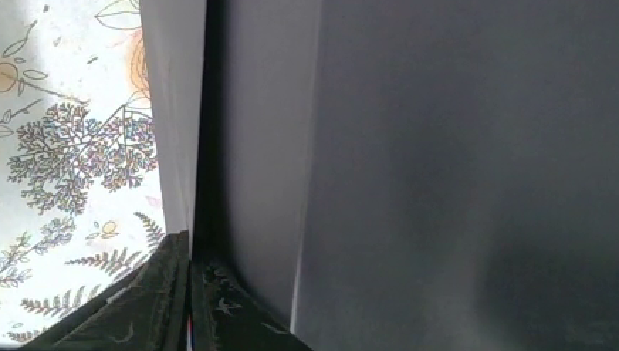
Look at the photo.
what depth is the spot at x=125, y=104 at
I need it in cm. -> Roughly 27.4cm from the viewpoint.
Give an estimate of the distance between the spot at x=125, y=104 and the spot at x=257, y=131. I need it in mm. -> 202mm
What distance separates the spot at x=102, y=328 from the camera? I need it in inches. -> About 3.3in from the camera.
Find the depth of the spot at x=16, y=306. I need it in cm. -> Estimated at 28.3cm.
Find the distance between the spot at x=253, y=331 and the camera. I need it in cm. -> It's roughly 8.6cm from the lens.
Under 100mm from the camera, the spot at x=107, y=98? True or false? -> False
